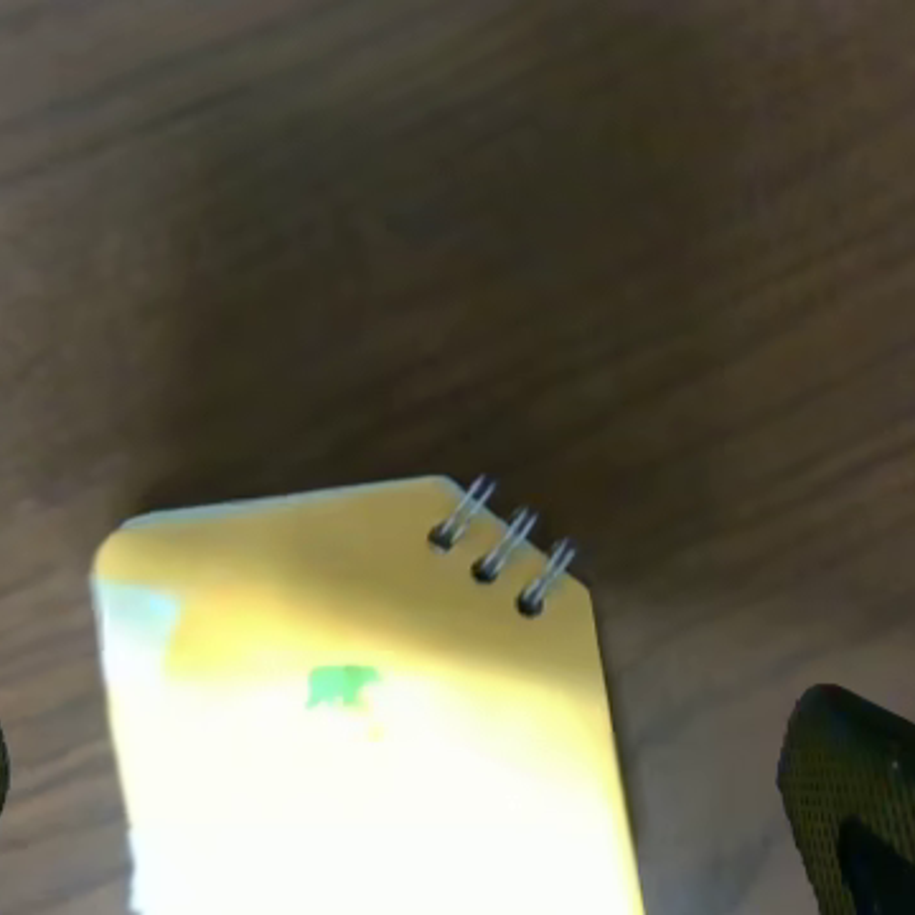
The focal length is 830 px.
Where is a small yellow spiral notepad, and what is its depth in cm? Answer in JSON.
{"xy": [362, 735], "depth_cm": 13.2}
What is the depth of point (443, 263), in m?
0.15
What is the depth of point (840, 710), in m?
0.09
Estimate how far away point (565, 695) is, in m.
0.13
